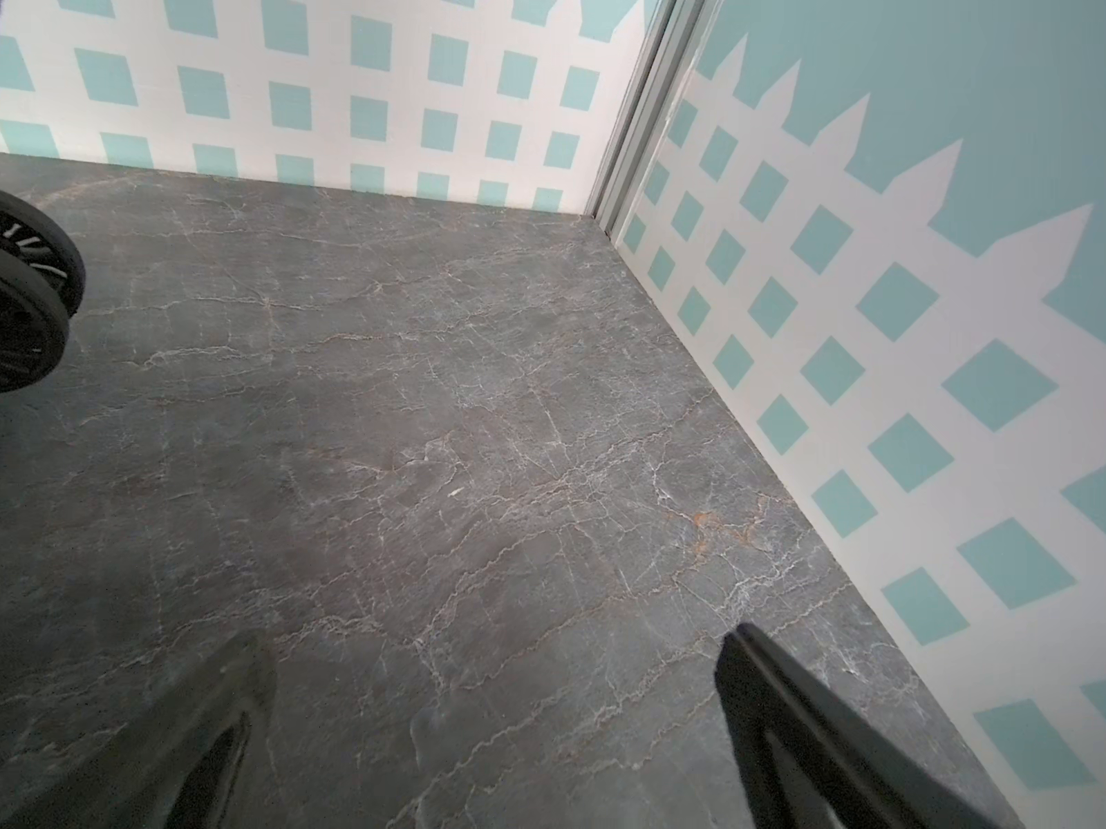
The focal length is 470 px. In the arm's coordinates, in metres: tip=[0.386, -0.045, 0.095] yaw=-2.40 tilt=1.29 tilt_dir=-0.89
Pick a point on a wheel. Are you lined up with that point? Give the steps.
Wheel: pixel (30, 229)
Spot straight below the gripper: (444, 769)
Offset right in the image ≈ -0.199 m
Offset up in the image ≈ 0.155 m
Image right, in the arm's axes = (cos(yaw), sin(yaw)) = (cos(-2.40), sin(-2.40)) = (-0.737, -0.675)
Image up, in the arm's axes = (-sin(yaw), cos(yaw)) = (0.675, -0.737)
Move = offset right · image right + offset up · image up = -0.199 · (-0.737, -0.675) + 0.155 · (0.675, -0.737) = (0.251, 0.020) m
New position = tip + move = (0.386, -0.045) + (0.251, 0.020) = (0.637, -0.025) m
Distance to move = √(0.251² + 0.020²) = 0.252 m
Lined up (within 0.02 m)? 0.252 ≥ 0.02, so no
